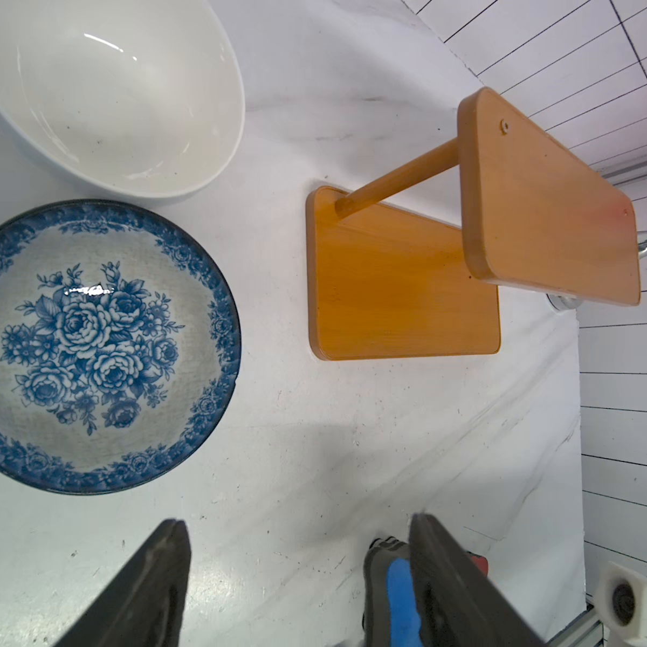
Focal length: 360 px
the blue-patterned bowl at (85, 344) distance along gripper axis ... 10.6 centimetres
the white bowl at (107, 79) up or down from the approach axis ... up
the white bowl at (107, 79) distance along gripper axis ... 19.0 centimetres
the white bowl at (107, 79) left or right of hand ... left
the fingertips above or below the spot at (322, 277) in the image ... below
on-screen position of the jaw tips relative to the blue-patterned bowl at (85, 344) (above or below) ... below
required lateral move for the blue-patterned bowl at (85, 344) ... left
